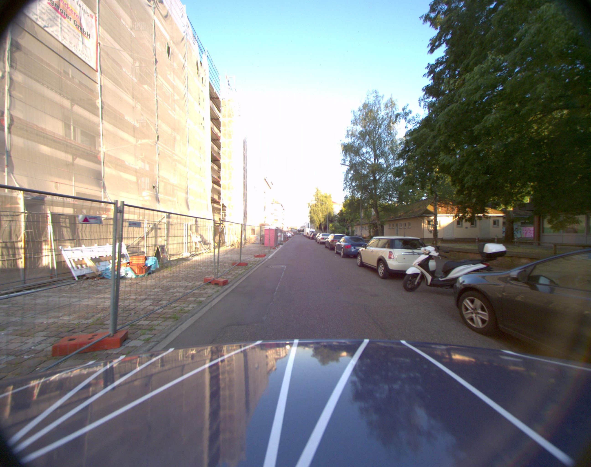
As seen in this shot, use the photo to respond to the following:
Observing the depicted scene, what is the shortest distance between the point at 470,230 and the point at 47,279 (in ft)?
111

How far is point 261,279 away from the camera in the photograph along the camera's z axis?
7.69 m

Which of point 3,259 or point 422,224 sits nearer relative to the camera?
point 3,259

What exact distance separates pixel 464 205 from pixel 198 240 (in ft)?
50.3

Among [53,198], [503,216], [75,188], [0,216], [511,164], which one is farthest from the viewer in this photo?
[503,216]

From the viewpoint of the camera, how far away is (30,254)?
23.9 feet

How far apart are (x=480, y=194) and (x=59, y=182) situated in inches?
699

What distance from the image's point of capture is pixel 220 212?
23215 mm

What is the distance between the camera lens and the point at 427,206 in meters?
26.5

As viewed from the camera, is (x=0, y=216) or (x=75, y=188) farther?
(x=75, y=188)

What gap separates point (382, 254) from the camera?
22.7 ft

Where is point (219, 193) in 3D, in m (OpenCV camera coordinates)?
(-8.59, -4.73, 22.97)

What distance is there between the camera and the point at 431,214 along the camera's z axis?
945 inches

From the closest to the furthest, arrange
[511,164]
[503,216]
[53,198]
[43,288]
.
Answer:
[43,288], [511,164], [53,198], [503,216]

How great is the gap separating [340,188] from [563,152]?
772 inches

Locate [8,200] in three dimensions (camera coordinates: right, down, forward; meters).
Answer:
(-7.08, -0.86, 5.10)

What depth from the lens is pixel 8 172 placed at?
632 centimetres

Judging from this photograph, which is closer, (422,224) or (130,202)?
(130,202)

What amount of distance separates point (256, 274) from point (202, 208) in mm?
13314

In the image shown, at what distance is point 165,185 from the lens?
11547 millimetres

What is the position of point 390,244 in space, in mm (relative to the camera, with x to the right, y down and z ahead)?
(3016, 286, 6672)

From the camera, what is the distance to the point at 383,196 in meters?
19.6

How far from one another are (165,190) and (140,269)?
6.18 meters
